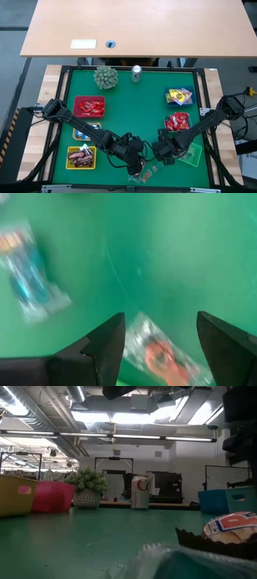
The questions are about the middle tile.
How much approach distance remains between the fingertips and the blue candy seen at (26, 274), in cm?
2.3 cm
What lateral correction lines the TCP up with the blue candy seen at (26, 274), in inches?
left by 3.7 in
